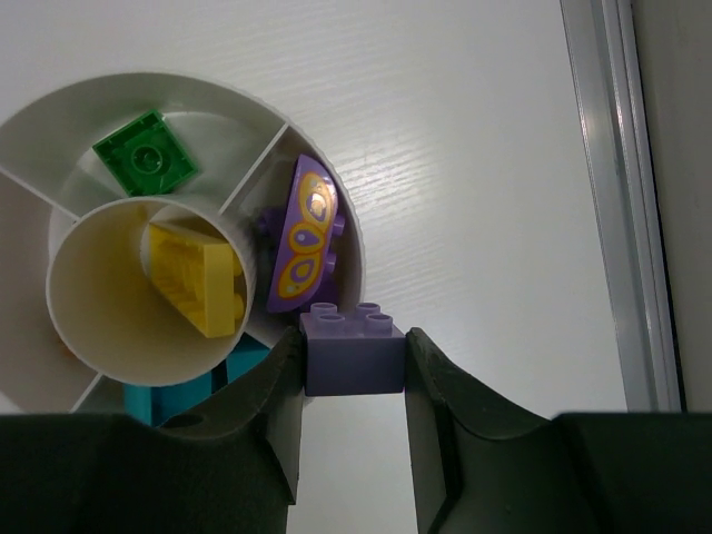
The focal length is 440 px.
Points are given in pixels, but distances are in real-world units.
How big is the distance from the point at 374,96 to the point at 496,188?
3.81 inches

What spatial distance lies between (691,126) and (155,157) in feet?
1.159

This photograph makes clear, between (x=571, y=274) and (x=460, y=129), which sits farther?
(x=571, y=274)

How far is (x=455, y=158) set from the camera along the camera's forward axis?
271mm

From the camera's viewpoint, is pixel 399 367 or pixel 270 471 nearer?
pixel 270 471

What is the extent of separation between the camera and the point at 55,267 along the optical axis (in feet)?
0.438

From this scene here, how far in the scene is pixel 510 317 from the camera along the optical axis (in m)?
0.299

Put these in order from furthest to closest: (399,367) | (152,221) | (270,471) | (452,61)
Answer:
1. (452,61)
2. (152,221)
3. (399,367)
4. (270,471)

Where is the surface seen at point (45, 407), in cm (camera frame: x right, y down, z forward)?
(-12.2, 5.3, 16.6)

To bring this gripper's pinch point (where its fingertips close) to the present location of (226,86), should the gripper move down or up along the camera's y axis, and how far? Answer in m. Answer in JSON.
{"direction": "up", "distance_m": 0.088}

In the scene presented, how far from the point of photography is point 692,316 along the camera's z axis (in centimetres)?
35.2

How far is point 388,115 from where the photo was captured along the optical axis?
258 millimetres

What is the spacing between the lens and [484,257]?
0.942ft

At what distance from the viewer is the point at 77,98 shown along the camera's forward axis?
0.504ft

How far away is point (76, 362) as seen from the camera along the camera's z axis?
0.191 m

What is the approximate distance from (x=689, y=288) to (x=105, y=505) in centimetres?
41.9

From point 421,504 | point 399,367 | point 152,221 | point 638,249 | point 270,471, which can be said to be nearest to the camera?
point 270,471

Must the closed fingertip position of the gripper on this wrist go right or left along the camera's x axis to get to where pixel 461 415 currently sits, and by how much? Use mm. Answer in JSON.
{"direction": "right", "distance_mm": 19}

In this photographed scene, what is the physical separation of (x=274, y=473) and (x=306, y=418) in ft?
0.679

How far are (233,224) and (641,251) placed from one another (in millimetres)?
300

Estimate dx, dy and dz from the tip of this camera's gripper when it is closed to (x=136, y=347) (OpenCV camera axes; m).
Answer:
(-0.078, 0.004, 0.006)

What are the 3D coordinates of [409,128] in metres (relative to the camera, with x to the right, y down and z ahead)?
(0.029, -0.085, 0.262)

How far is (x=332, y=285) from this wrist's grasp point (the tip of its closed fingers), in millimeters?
46

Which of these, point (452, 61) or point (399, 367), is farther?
point (452, 61)

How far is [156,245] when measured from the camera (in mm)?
202

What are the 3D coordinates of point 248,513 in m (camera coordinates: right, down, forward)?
(-0.017, 0.038, 0.067)

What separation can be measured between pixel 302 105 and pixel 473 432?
8.85 inches
